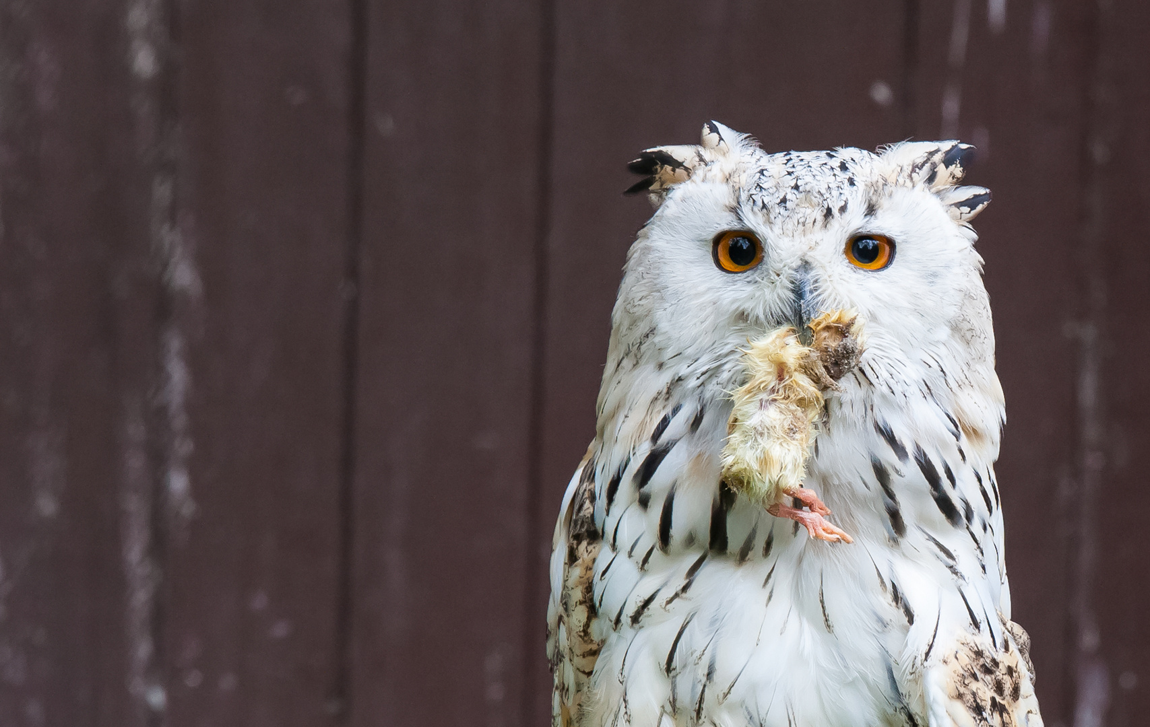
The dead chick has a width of 39 millimeters.
